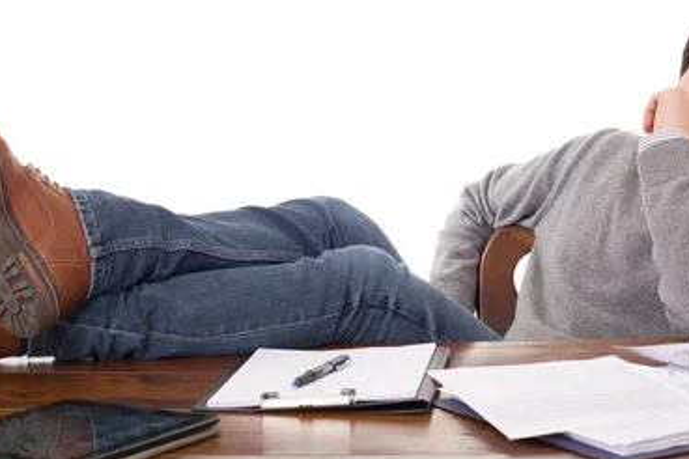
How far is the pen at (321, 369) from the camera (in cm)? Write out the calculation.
Edges: (292, 385), (350, 357)
Physical size across the view ≈ 7.8 cm
Size in pixels = sqrt((350 - 292)^2 + (385 - 357)^2) = 64 px
Focal length ≈ 1160 px
Distance = focal length * physical size / size in pixels = 1160 * 7.8 / 64 = 141.4 cm
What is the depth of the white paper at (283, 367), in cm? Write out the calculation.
Edges: (209, 395), (434, 386)
Physical size across the view ≈ 27.4 cm
Size in pixels = sqrt((434 - 209)^2 + (395 - 386)^2) = 225 px
Distance = focal length * physical size / size in pixels = 1160 * 27.4 / 225 = 141.3 cm
